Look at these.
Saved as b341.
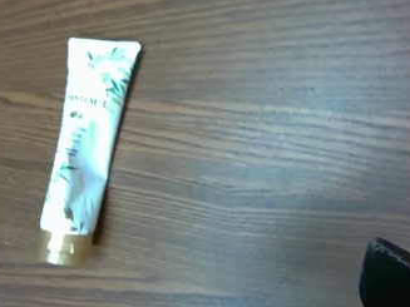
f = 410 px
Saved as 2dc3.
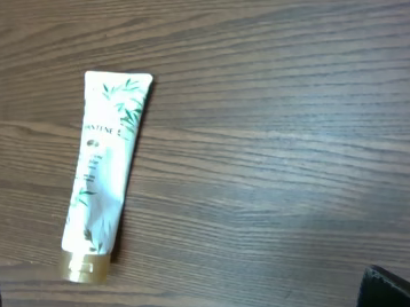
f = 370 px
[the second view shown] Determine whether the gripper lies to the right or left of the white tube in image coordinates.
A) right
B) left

A) right

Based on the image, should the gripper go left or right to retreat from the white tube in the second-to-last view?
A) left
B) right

B) right

